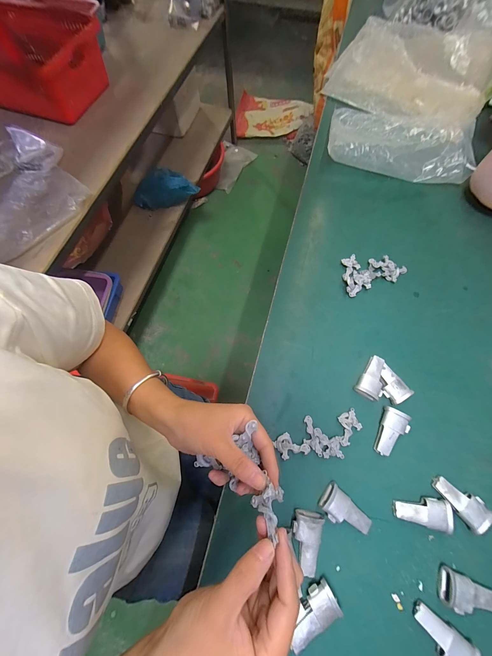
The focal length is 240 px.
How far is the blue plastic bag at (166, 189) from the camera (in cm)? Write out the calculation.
Edge pixels: (135, 191), (199, 191)
Actual span ≈ 29.0 cm
Apparent span = 199 − 135 = 64 px
Distance from the camera = focal length × actual span / apparent span = 240 × 29.0 / 64 = 108.8 cm
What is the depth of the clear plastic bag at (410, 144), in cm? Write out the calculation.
Edge pixels: (328, 138), (474, 156)
Actual span ≈ 31.7 cm
Apparent span = √((474 − 328)² + (156 − 138)²) = 147 px
Distance from the camera = focal length × actual span / apparent span = 240 × 31.7 / 147 = 51.8 cm
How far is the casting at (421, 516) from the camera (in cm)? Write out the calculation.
Edge pixels: (393, 503), (453, 519)
Actual span ≈ 8.0 cm
Apparent span = √((453 − 393)² + (519 − 503)²) = 62 px
Distance from the camera = focal length × actual span / apparent span = 240 × 8.0 / 62 = 31.0 cm
